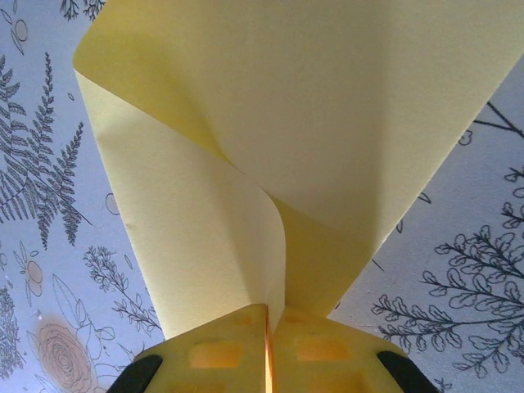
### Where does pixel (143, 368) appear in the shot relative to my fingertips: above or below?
below

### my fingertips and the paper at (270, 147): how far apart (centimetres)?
4.9 cm

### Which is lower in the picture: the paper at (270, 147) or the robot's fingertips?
the robot's fingertips

